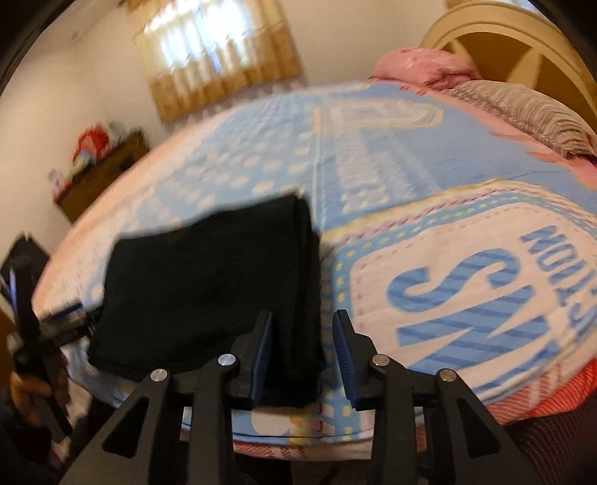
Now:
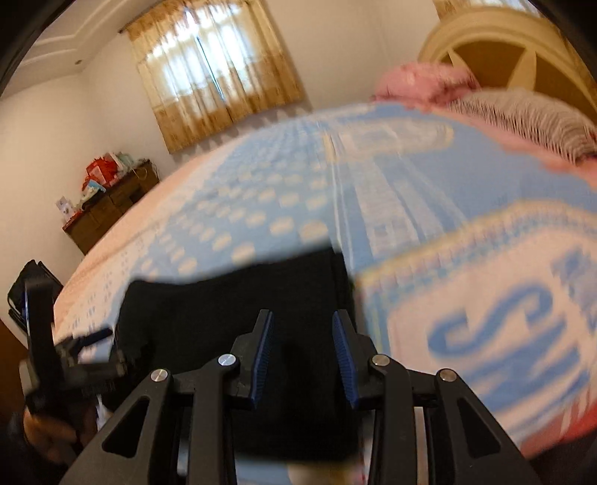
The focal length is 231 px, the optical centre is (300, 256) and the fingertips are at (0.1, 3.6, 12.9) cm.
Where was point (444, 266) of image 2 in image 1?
[411, 227]
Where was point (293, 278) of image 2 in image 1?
[264, 227]
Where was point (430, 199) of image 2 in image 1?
[408, 169]
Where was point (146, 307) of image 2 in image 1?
[130, 262]
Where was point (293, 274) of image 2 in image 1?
[265, 223]
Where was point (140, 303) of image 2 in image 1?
[125, 258]
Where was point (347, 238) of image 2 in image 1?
[322, 200]
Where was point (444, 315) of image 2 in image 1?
[406, 271]
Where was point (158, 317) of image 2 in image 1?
[142, 267]
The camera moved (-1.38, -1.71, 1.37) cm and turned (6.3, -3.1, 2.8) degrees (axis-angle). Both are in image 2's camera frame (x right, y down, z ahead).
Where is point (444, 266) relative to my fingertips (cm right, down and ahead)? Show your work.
Same point in image 1: (411, 227)
Lens distortion: too large to triangulate
Depth by eye ~ 15.4 cm
Right of the camera ~ 11.2 cm
Down from the camera ~ 0.7 cm
From the fingertips = (right, down, depth) - fingertips = (11.2, 0.7, 15.4) - (0.1, 3.6, 12.9) = (11.1, -2.9, 2.5) cm
Would closing now pinch that exact spot? no
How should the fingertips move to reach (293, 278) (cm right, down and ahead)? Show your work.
Same point in image 1: (264, 227)
Lens distortion: small
With the camera's turn undone = (264, 227) rotated by (-6.3, 3.1, -2.8) degrees = (276, 254)
Shift in y = 254 - 278 = -24 px
Pixels from centre = 254 - 256 = -2 px
Depth = (focal length * move down - pixels from centre * move ahead) / shift = (231 * (-1.71) - (-2) * 1.37) / (-24) = (-395.01 - (-2.74)) / (-24) = -392.27 / (-24) = 16.3 cm
Right of the camera = (x - centre x) * depth / focal length = (293 - 300) * 16.3 / 231 = -0.5 cm
Down from the camera = (y - centre y) * depth / focal length = (278 - 256) * 16.3 / 231 = 1.6 cm
From the fingertips = (right, down, depth) - fingertips = (-0.5, 1.6, 16.3) - (0.1, 3.6, 12.9) = (-0.6, -2.0, 3.4) cm
Would closing now pinch that exact spot? no
